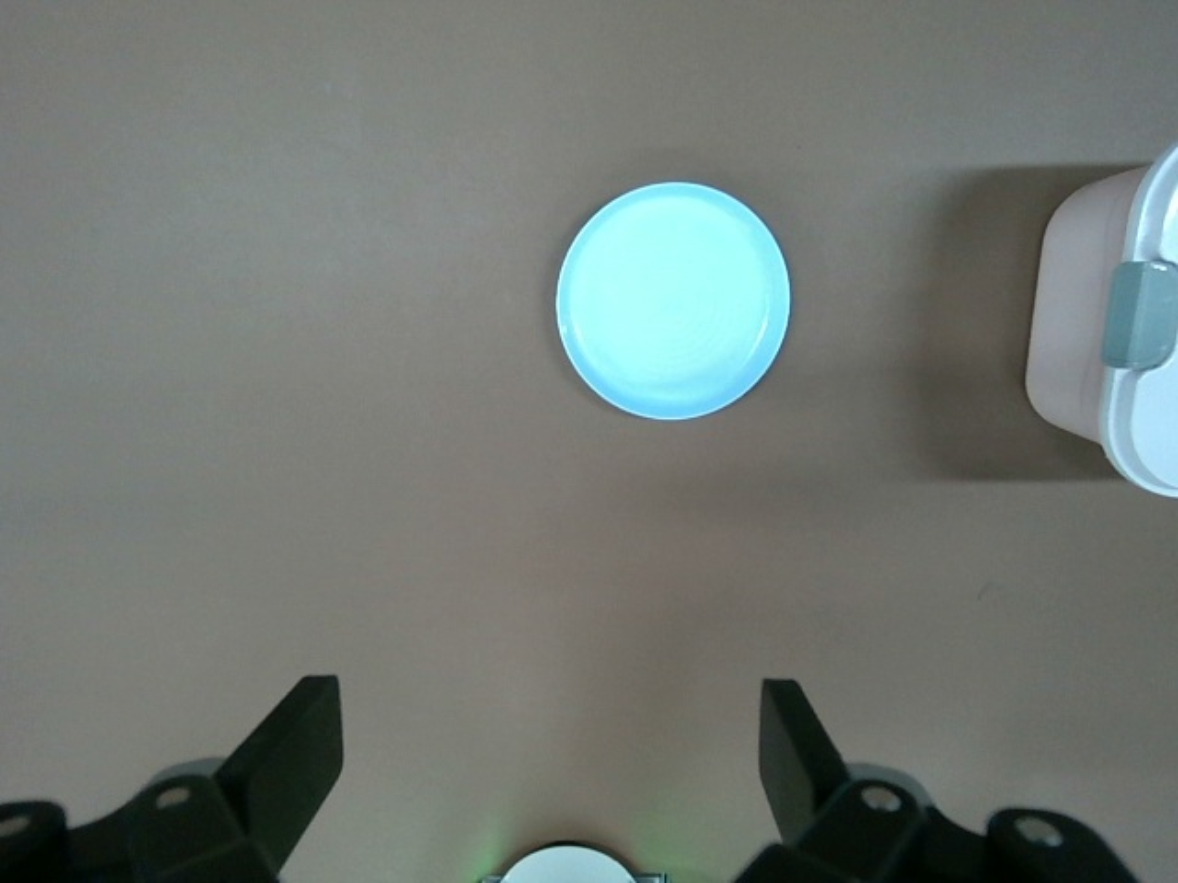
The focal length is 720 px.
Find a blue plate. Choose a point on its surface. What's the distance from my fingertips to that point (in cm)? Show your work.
Where the fingertips would meet: pixel (550, 719), depth: about 16.4 cm
Blue plate: pixel (672, 289), depth: about 58.0 cm
Ahead = object depth - fingertip depth = 58.0 - 16.4 = 41.6 cm
Right of the fingertips: about 7.4 cm
Down from the fingertips: about -19.2 cm
Distance = sqrt(ahead^2 + right^2 + down^2) = sqrt(41.6^2 + 7.4^2 + (-19.2)^2) = 46.4 cm
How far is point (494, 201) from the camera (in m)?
0.568
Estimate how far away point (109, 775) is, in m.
0.684
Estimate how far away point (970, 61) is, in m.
0.545
